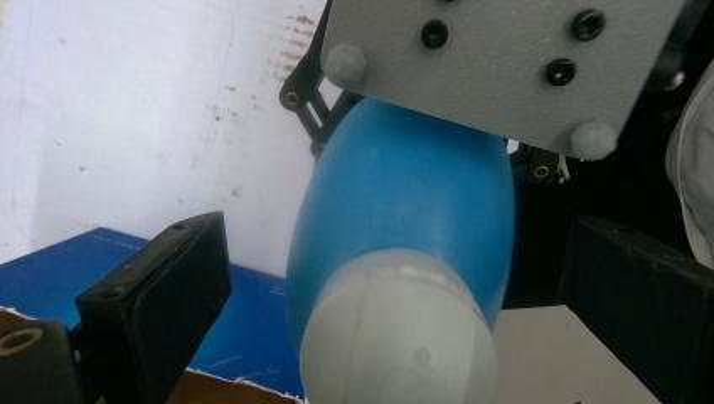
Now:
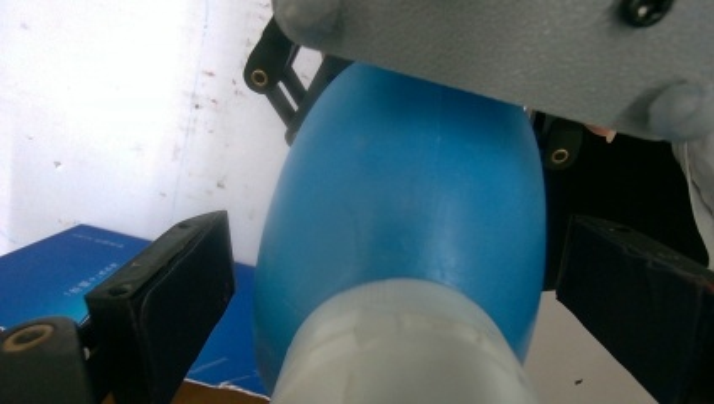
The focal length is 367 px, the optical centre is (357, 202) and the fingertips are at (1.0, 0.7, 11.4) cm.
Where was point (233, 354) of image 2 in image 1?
[245, 351]
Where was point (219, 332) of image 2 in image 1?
[231, 331]
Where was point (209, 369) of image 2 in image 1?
[226, 365]
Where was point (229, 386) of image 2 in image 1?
[244, 381]
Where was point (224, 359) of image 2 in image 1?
[239, 356]
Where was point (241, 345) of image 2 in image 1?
[252, 343]
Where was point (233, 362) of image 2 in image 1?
[246, 359]
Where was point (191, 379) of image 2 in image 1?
[211, 374]
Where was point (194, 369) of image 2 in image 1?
[210, 364]
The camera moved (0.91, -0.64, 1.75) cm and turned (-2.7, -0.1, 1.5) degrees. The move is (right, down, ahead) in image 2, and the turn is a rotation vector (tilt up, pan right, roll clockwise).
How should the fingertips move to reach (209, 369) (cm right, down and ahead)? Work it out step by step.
Match in image 1: (226, 365)
Lens distortion: small
Without the rotation = (226, 365) rotated by (2.7, 0.1, -1.5) degrees = (233, 348)
Disparity in x = 233 - 209 = 24 px
Pixels from centre = 233 - 357 = -124 px
Depth = (focal length × move right - pixels from centre × move ahead) / disparity = (367 × 0.91 - (-124) × 1.75) / 24 = (333.97 - (-217)) / 24 = 550.97 / 24 = 23.0 cm
Right of the camera ≈ -9.4 cm
Down from the camera ≈ 10.6 cm
From the fingertips = (right, down, depth) - fingertips = (-9.4, 10.6, 23.0) - (1.0, 0.7, 11.4) = (-10.4, 9.9, 11.6) cm
Would the fingertips close on that exact spot? no
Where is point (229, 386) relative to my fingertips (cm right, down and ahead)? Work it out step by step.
Match in image 1: (244, 381)
Lens distortion: small
Without the rotation = (244, 381) rotated by (2.7, 0.1, -1.5) degrees = (252, 363)
Disparity in x = 252 - 229 = 23 px
Pixels from centre = 252 - 357 = -105 px
Depth = (focal length × move right - pixels from centre × move ahead) / disparity = (367 × 0.91 - (-105) × 1.75) / 23 = (333.97 - (-183.75)) / 23 = 517.72 / 23 = 22.5 cm
Right of the camera = (x - centre x) × depth / focal length = (229 - 357) × 22.5 / 367 = -7.8 cm
Down from the camera = (y - centre y) × depth / focal length = (386 - 202) × 22.5 / 367 = 11.3 cm
From the fingertips = (right, down, depth) - fingertips = (-7.8, 11.3, 22.5) - (1.0, 0.7, 11.4) = (-8.8, 10.6, 11.1) cm
Would the fingertips close on that exact spot? no
